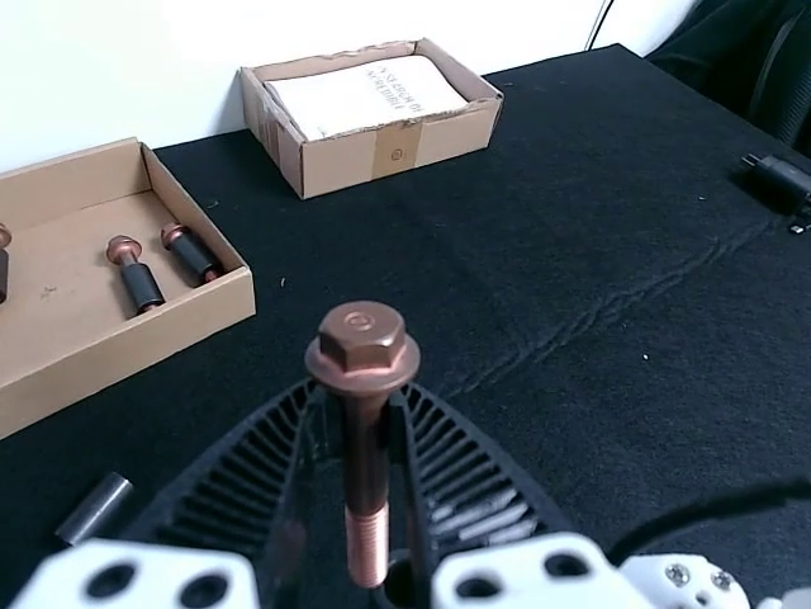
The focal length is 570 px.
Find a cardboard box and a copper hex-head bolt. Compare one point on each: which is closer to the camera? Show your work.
Cardboard box: pixel (333, 164), depth ≈ 39.2 cm
Copper hex-head bolt: pixel (361, 355), depth ≈ 10.8 cm
Compare the depths: 10.8 < 39.2
Closer: copper hex-head bolt
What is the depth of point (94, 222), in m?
0.364
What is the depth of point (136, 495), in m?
0.268
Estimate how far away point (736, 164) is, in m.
0.507
